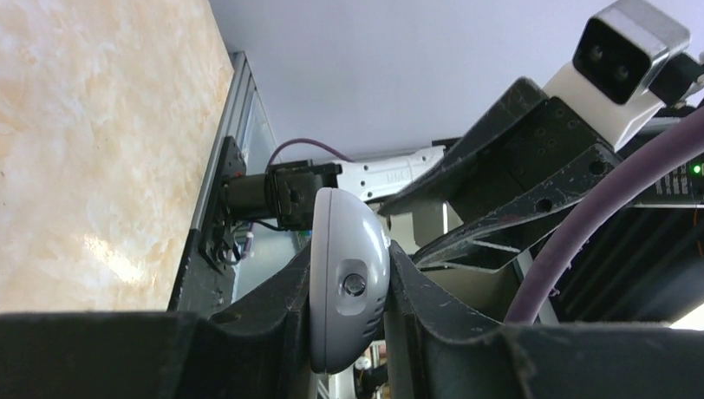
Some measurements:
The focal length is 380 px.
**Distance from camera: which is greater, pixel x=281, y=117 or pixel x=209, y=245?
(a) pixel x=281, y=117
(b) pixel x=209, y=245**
a

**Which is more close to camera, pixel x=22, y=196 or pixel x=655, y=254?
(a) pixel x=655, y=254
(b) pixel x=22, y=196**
b

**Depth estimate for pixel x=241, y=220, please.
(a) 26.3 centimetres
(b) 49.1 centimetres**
b

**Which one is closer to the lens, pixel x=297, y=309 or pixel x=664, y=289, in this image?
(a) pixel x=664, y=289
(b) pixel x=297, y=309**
b

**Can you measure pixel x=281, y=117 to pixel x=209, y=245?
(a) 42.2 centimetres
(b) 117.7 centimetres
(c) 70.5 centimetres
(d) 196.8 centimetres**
a

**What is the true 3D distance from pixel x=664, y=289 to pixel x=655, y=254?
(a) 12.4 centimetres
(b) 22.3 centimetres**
b

